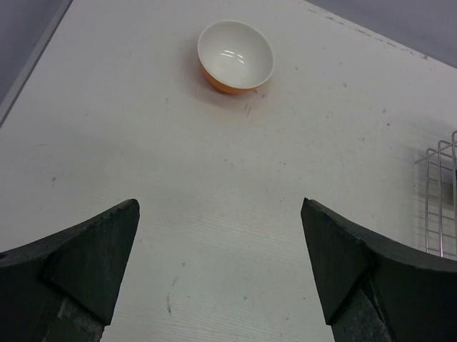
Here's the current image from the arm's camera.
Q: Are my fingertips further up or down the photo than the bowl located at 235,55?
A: down
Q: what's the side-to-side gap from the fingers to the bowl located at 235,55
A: 0.6 in right
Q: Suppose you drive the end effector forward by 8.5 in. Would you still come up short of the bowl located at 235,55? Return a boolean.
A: true
